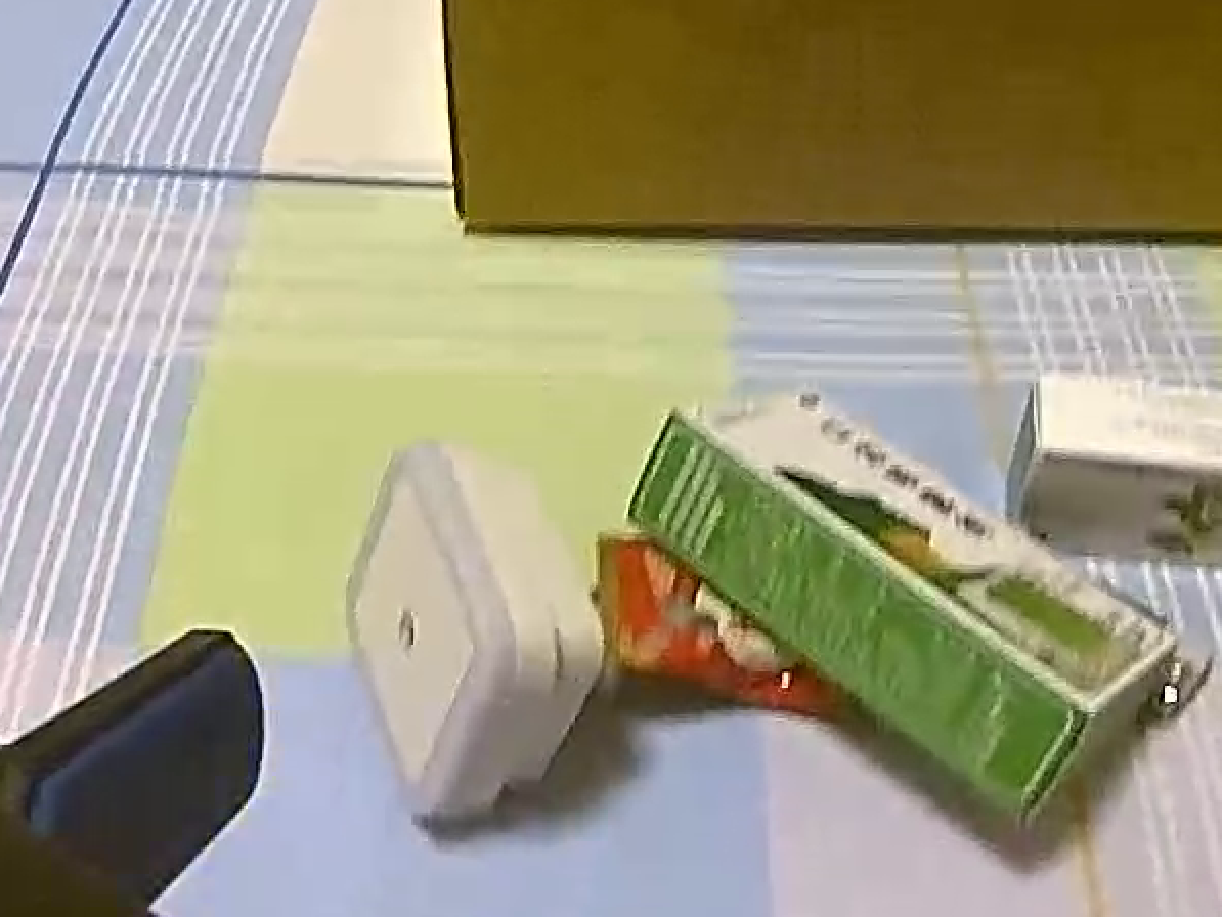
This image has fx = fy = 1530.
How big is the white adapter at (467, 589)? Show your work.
Real size ≈ 7.5 cm
Opposite edges: (433, 444), (516, 799)
Size in pixels = sqrt((516 - 433)^2 + (799 - 444)^2) = 365 px
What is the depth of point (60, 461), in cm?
36.7
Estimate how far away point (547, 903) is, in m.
0.30
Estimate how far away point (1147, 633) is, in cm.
32.5
